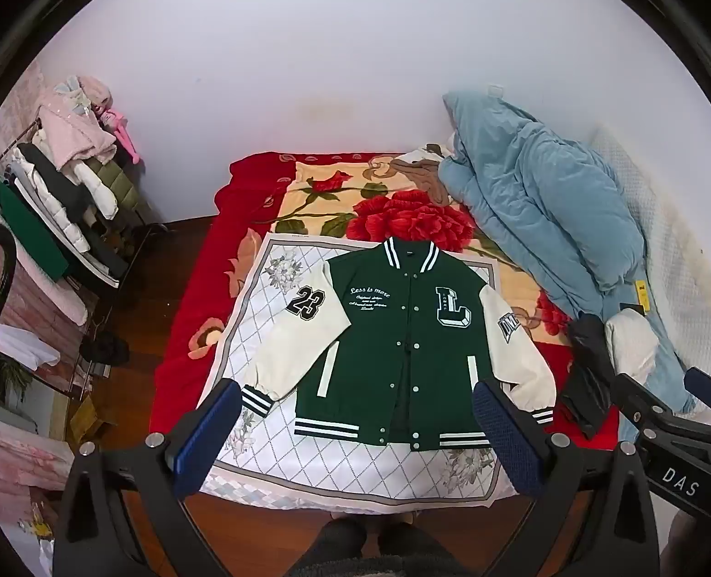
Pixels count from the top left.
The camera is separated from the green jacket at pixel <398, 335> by 73.8 centimeters.
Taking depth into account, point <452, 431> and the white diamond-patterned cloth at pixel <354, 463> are 24.4 centimeters apart.
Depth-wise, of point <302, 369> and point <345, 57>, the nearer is point <302, 369>.
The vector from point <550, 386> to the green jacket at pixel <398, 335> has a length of 45.9 centimeters.
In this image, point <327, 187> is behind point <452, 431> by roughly 52.6 centimeters.
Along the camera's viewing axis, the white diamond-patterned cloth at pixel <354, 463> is 55.5 centimeters out.
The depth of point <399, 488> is 51.4 centimeters.
